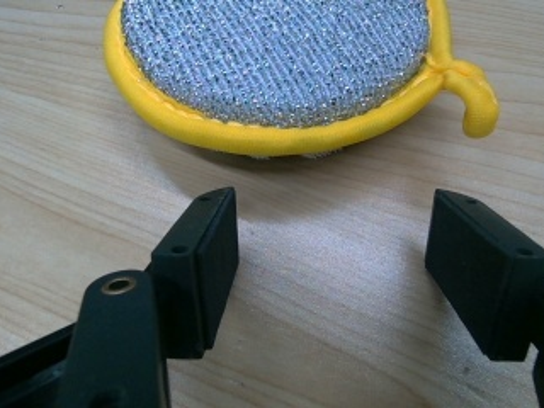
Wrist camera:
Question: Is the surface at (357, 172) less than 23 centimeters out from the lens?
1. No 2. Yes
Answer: 2.

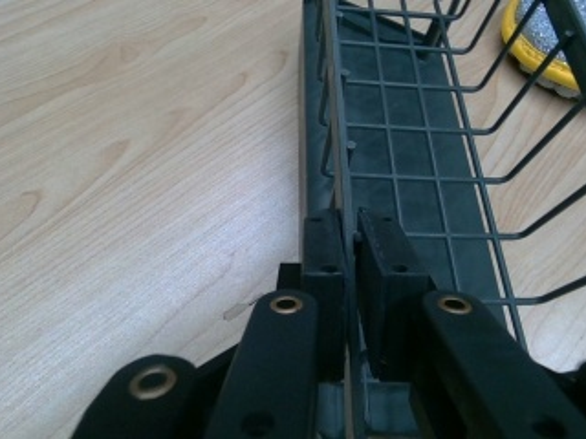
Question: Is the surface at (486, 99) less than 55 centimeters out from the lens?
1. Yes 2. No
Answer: 1.

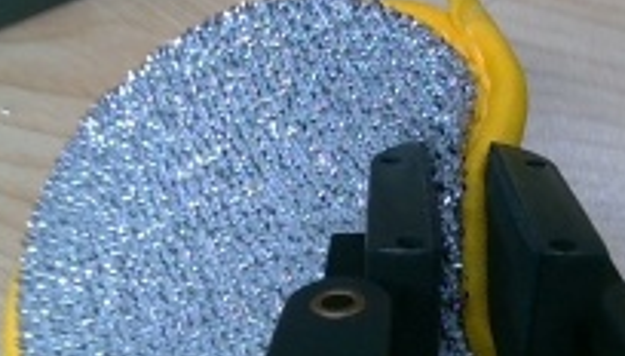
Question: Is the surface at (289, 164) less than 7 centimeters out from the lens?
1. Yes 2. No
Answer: 2.

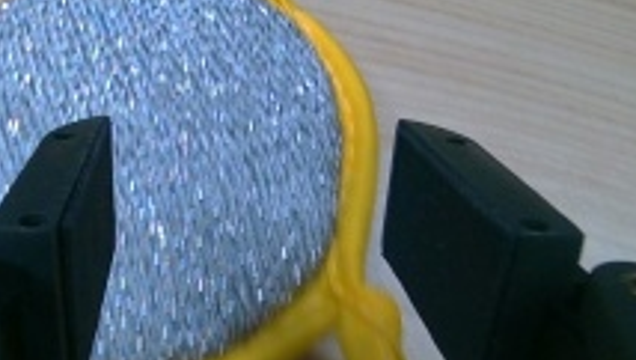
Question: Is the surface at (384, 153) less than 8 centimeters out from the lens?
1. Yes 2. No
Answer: 2.

